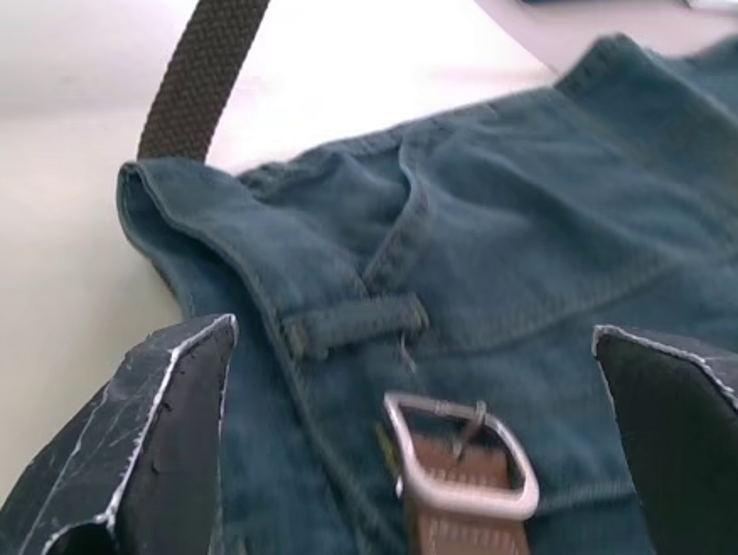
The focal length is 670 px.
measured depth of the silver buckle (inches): 6.7
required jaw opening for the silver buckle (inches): 1.4
